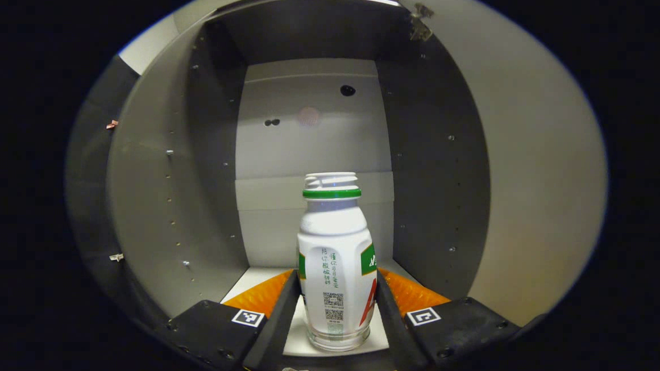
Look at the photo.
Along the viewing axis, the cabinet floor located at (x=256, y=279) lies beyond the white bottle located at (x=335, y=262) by 23.3 centimetres.
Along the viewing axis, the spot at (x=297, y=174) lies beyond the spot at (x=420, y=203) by 9.6 centimetres.
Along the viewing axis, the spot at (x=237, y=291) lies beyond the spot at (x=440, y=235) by 3.7 centimetres.
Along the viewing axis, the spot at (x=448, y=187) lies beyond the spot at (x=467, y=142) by 4.5 centimetres.
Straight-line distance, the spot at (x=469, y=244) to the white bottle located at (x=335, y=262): 18.2 centimetres.
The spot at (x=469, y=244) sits 16.0 centimetres from the camera.
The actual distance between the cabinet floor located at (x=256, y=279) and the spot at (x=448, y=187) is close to 41.3 centimetres.
